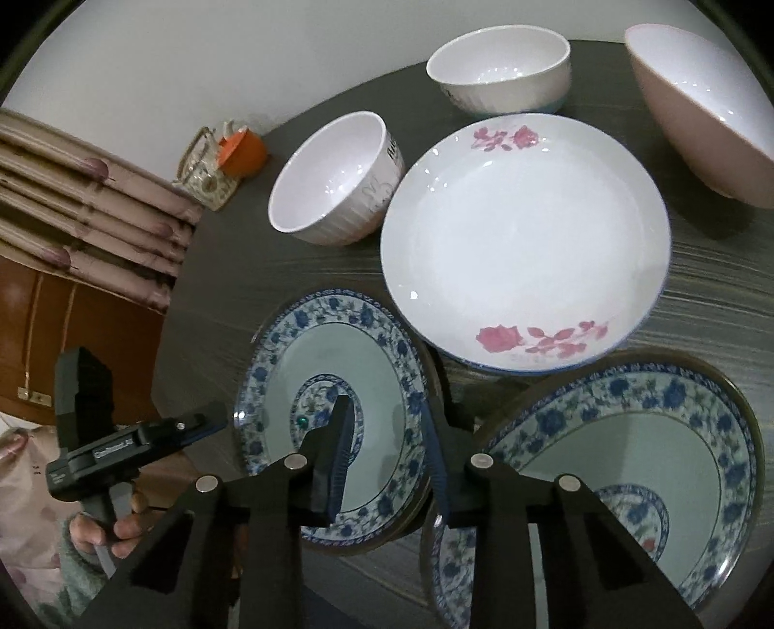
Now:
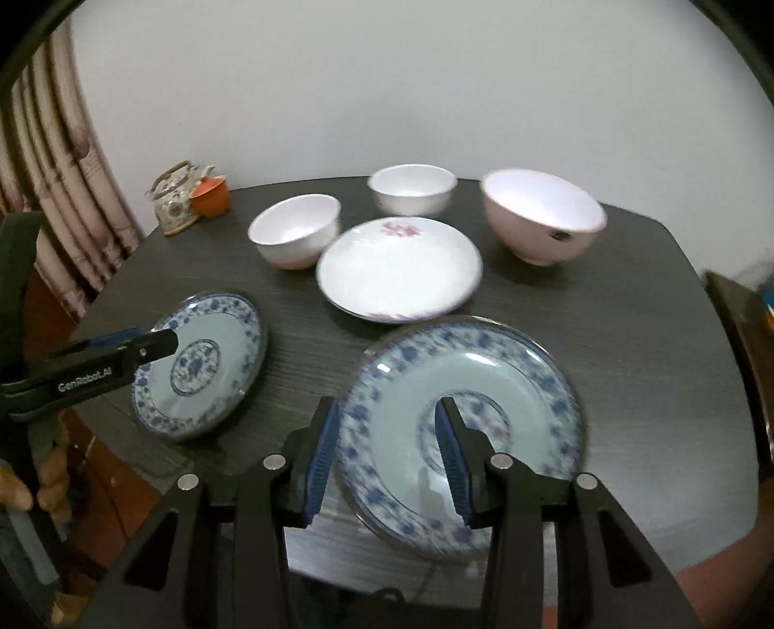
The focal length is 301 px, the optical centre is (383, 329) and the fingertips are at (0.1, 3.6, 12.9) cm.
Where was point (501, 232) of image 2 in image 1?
[680, 137]
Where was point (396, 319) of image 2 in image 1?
[534, 351]
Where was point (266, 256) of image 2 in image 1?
[306, 239]
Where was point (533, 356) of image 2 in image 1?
[733, 426]
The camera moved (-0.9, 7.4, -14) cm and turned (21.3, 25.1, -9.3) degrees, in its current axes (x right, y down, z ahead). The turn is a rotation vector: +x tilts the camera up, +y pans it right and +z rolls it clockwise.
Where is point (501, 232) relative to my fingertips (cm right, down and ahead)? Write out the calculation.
Match in image 1: (680, 137)
Lens distortion: too large to triangulate
Depth: about 28.8 cm
Right of the camera: about 12.5 cm
Down from the camera: about -10.3 cm
Offset = (right, down, depth) - fingertips = (12.5, -10.3, 28.8) - (0.1, 3.6, 12.9) = (12.4, -13.9, 15.9) cm
Is that point where the fingertips would close? no
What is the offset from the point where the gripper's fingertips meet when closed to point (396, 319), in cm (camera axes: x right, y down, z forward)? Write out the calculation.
Match in image 1: (534, 351)
Lens distortion: small
With the camera's turn undone = (534, 351) rotated by (-21.3, -25.1, 9.3) degrees = (383, 479)
Shift in y = 479 - 319 = 160 px
Pixels from centre = 479 - 329 = 150 px
Depth = (focal length * move down - pixels from centre * move ahead) / shift = (301 * 7.4 - 150 * (-14)) / 160 = (2227.4 - (-2100)) / 160 = 4327.4 / 160 = 27.0 cm
Right of the camera = (x - centre x) * depth / focal length = (396 - 383) * 27.0 / 301 = 1.2 cm
Down from the camera = (y - centre y) * depth / focal length = (319 - 329) * 27.0 / 301 = -0.9 cm
Offset = (right, down, depth) - fingertips = (1.2, -0.9, 27.0) - (0.1, 3.6, 12.9) = (1.1, -4.5, 14.1) cm
Is that point where the fingertips would close? no
